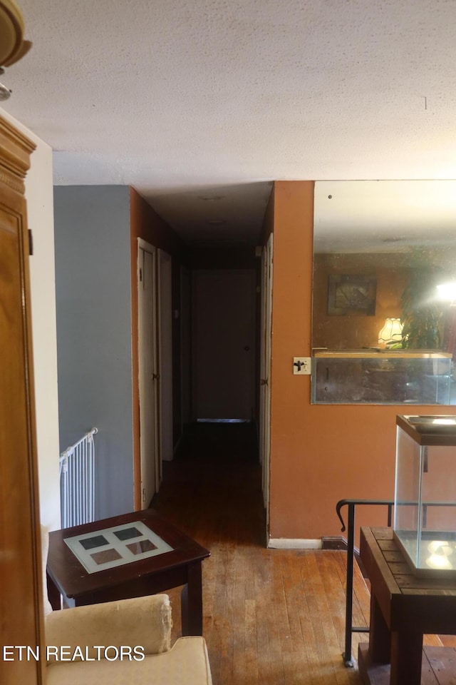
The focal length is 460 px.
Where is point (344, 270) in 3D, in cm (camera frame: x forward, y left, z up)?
(298, -76, 47)

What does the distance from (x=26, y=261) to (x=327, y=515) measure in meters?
2.83

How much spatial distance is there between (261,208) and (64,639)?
10.7 feet

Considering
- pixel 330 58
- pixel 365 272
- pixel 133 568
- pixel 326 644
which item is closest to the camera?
pixel 330 58

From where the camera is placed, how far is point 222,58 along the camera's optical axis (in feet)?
4.77

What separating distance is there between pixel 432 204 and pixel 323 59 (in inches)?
70.5

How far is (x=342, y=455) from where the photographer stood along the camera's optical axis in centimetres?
308

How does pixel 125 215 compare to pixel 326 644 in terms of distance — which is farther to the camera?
pixel 125 215

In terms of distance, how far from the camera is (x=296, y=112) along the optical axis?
185 centimetres

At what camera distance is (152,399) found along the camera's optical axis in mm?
3861

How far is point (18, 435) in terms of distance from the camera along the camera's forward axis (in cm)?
80

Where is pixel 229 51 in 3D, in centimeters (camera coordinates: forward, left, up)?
(141, -1, 89)

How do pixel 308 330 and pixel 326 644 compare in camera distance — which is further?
pixel 308 330

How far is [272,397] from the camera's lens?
307 cm

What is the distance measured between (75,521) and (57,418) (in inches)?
32.7

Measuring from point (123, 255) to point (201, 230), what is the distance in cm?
200

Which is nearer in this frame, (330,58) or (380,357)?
(330,58)

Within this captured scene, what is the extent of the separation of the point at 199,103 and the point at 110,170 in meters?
1.11

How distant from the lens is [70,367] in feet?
10.3

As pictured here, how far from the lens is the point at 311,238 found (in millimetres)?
2998

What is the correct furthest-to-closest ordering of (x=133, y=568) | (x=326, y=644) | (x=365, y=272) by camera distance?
(x=365, y=272) > (x=326, y=644) > (x=133, y=568)

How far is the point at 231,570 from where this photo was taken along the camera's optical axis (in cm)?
288

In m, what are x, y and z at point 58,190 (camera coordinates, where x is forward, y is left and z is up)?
(3.07, 1.14, 1.02)
